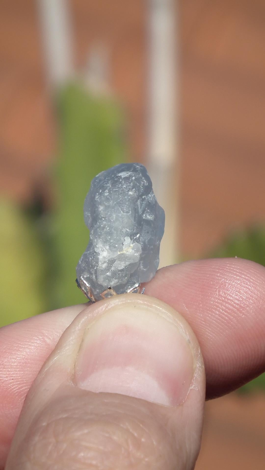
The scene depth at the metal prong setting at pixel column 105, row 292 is 0.095 metres.
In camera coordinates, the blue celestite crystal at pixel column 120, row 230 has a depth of 0.095 metres.
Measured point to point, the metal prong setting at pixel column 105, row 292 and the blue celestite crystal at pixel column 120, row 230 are 0.008 metres apart.
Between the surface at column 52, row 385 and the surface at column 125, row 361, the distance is 0.009 metres.
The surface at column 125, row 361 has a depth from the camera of 0.088 metres.
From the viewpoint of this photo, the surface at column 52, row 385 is 0.087 metres away.
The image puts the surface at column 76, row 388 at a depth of 0.086 metres.
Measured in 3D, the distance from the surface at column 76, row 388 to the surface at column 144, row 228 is 0.023 metres.
